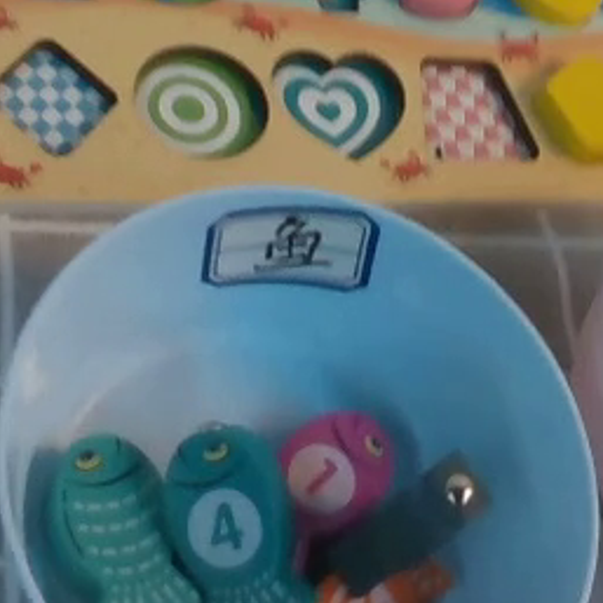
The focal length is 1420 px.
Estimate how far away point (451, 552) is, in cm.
30.6
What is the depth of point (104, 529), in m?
0.281
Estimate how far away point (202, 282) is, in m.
0.313
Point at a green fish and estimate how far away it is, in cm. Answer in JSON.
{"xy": [106, 540], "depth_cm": 27.9}
